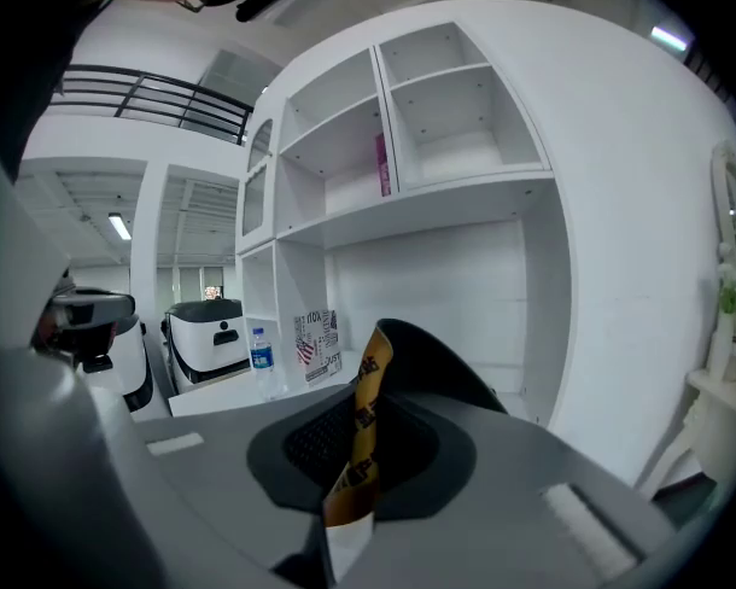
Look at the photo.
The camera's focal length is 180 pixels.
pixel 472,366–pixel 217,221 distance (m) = 4.029
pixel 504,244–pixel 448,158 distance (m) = 0.331
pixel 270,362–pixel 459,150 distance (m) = 0.900
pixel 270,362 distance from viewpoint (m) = 0.501
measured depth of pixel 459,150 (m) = 0.465
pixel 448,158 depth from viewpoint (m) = 0.487
